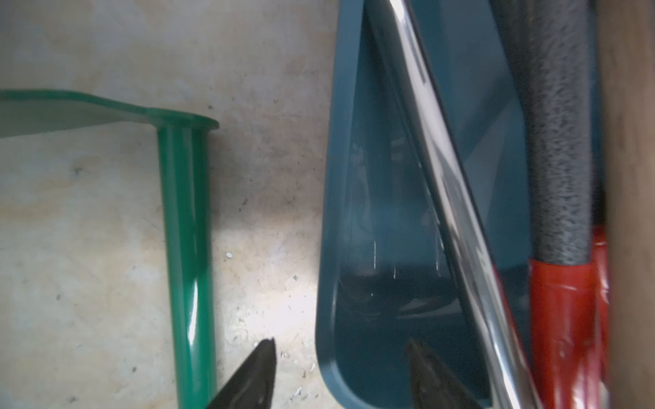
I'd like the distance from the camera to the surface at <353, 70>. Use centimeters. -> 7.7 centimeters
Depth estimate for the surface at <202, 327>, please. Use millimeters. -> 129 millimeters
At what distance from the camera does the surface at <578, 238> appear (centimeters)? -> 10.5 centimeters
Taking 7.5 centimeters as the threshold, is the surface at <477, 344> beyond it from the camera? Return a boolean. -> true
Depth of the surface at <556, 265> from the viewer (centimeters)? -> 10.9 centimeters
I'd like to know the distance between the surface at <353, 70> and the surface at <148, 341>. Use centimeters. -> 18.0 centimeters
